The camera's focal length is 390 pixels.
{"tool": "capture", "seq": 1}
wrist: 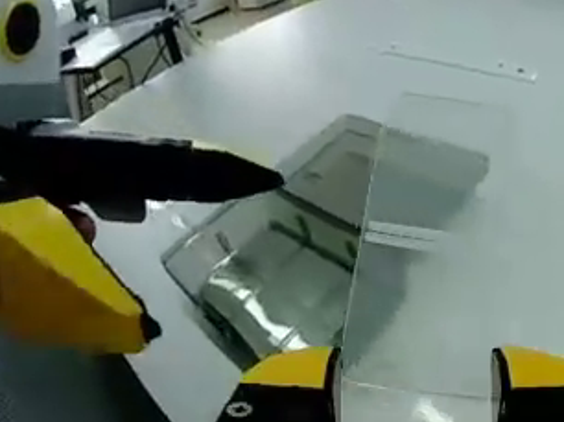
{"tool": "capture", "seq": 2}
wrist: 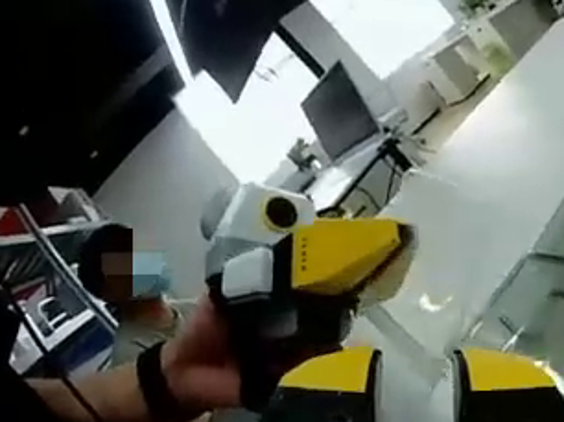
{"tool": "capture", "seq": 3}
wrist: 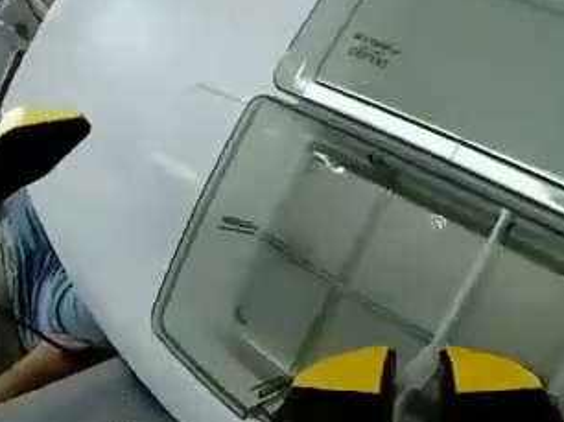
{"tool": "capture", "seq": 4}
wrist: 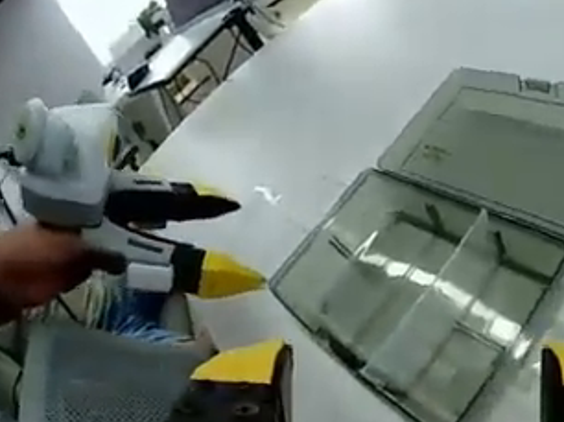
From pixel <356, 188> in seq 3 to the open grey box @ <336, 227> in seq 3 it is 0.020 m.
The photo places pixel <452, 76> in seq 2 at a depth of 4.204 m.
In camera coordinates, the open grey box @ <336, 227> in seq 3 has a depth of 0.176 m.
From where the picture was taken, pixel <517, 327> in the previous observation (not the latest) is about 0.129 m away.
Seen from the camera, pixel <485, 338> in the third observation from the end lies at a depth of 0.279 m.
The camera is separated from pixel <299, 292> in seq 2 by 0.163 m.
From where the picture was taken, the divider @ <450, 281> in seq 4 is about 0.192 m away.
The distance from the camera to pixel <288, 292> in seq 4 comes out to 0.272 m.
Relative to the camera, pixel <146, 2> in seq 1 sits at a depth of 0.871 m.
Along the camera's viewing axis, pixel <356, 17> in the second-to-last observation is 0.150 m out.
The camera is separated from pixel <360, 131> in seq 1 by 0.375 m.
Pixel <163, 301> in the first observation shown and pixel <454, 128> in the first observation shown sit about 0.360 m from each other.
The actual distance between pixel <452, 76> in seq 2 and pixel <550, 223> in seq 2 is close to 4.621 m.
